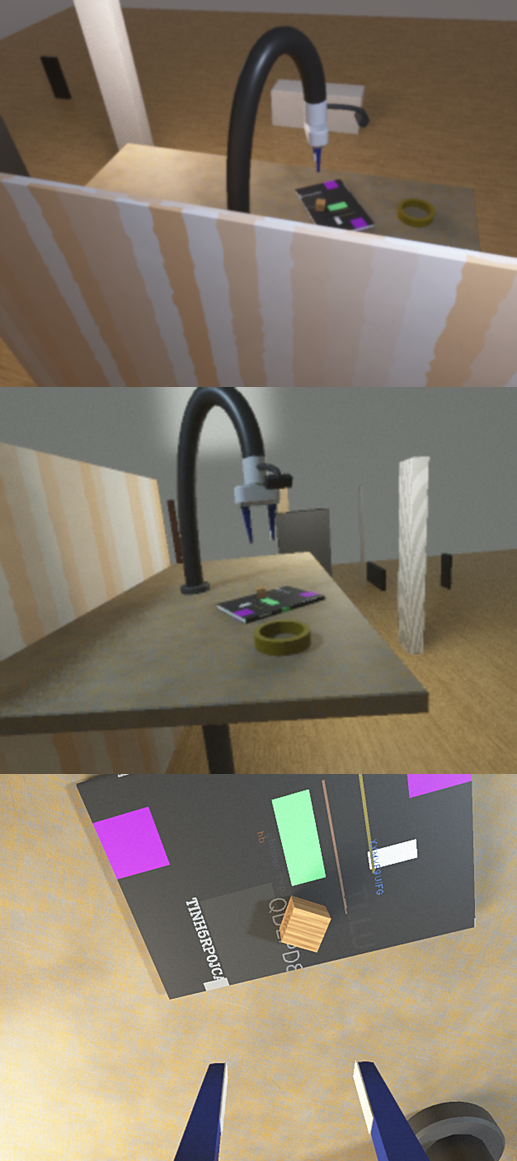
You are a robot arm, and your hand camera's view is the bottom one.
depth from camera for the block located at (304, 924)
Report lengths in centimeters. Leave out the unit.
24.2
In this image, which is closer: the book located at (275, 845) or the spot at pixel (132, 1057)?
book located at (275, 845)
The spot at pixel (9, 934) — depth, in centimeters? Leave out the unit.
28.1
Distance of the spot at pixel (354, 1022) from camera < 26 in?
Yes.
